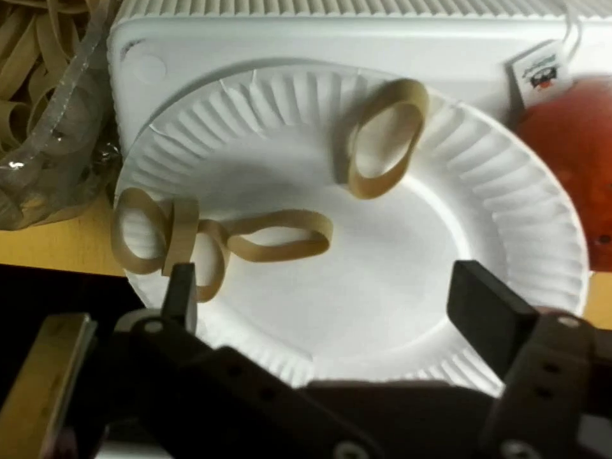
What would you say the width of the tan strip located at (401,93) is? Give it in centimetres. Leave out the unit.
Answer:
2.5
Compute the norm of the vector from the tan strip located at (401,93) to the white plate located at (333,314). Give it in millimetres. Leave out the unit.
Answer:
144
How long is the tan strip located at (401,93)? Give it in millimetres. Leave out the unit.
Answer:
53
